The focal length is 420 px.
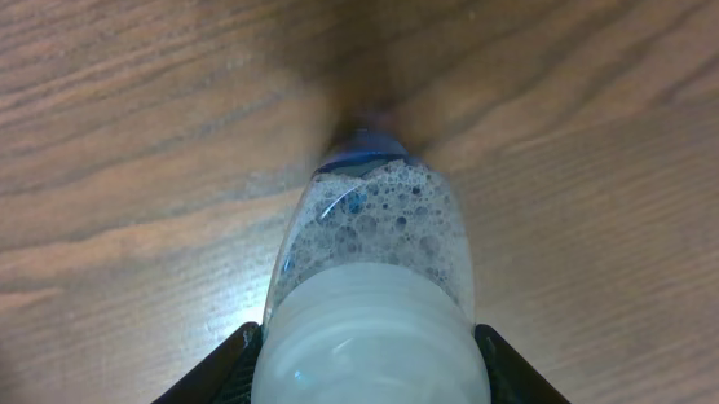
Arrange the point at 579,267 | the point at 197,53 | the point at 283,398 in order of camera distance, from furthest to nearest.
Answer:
the point at 579,267 → the point at 197,53 → the point at 283,398

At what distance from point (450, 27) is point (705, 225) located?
15.3 cm

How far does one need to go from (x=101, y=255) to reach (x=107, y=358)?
53 mm

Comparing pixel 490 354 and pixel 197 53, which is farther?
pixel 197 53

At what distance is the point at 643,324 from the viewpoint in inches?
8.12

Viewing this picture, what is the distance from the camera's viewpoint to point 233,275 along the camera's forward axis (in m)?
0.196

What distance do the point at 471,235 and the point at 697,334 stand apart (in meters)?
0.131

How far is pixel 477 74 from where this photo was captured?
17.9 cm

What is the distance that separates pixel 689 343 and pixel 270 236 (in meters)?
0.217

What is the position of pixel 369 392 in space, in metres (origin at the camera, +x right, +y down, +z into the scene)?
(0.002, 0.031, 0.067)

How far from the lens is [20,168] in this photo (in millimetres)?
183

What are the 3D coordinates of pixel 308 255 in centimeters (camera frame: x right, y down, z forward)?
(-1.1, 1.2, 9.5)

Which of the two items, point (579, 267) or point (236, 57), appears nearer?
point (236, 57)

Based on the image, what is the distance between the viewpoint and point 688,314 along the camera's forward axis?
0.674 feet

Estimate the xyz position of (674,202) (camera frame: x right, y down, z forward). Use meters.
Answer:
(0.148, 0.000, 0.193)

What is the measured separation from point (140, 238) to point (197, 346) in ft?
0.192

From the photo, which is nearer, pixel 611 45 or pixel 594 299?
pixel 611 45

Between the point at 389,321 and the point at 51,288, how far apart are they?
0.194 m

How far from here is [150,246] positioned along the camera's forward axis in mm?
192

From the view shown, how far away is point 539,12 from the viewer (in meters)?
0.175

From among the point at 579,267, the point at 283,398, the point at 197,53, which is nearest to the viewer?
the point at 283,398

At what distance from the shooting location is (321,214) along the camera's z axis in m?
0.100

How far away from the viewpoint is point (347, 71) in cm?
17.8
